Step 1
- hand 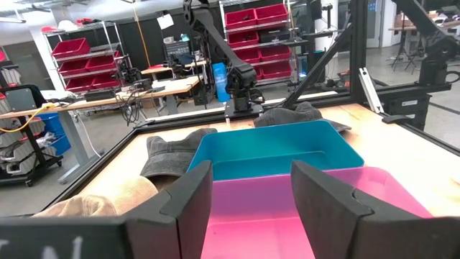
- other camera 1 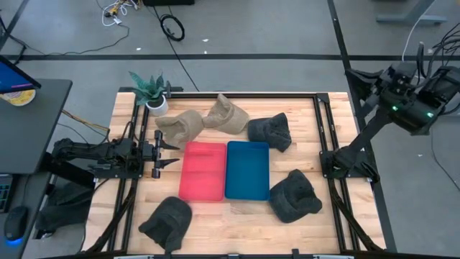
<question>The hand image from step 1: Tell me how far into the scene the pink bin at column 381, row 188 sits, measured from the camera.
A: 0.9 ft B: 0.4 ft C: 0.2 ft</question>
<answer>A: 0.9 ft</answer>
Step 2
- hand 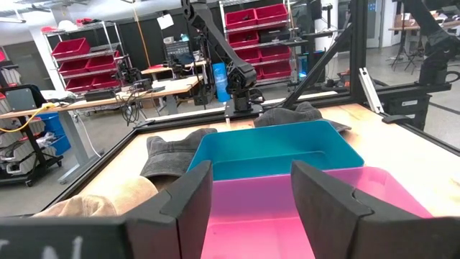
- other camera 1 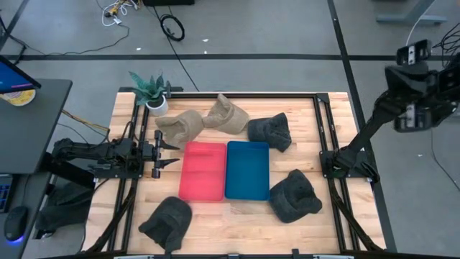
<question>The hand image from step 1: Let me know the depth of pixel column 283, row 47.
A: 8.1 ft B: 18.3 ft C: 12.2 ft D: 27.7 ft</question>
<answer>C: 12.2 ft</answer>
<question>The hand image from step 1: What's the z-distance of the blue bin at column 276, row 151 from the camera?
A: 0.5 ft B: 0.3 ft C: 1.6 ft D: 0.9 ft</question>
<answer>C: 1.6 ft</answer>
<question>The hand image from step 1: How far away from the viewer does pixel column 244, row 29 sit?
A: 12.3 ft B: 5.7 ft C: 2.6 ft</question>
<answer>A: 12.3 ft</answer>
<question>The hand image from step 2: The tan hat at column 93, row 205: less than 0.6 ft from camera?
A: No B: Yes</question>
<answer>A: No</answer>
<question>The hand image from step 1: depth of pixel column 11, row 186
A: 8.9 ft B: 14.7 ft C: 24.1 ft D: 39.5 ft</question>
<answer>A: 8.9 ft</answer>
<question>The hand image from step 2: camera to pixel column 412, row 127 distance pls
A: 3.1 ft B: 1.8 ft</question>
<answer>B: 1.8 ft</answer>
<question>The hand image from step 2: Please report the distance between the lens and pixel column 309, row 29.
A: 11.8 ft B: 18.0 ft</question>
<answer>A: 11.8 ft</answer>
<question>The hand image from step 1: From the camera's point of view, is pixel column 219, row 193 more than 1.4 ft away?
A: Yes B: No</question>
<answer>B: No</answer>
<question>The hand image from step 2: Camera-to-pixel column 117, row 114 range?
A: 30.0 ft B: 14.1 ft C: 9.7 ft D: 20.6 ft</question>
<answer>B: 14.1 ft</answer>
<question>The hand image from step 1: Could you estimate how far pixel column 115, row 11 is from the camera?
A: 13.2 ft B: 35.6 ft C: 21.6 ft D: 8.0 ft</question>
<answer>A: 13.2 ft</answer>
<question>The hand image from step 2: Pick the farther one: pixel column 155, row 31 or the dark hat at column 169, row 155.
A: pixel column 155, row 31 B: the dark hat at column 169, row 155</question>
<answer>A: pixel column 155, row 31</answer>
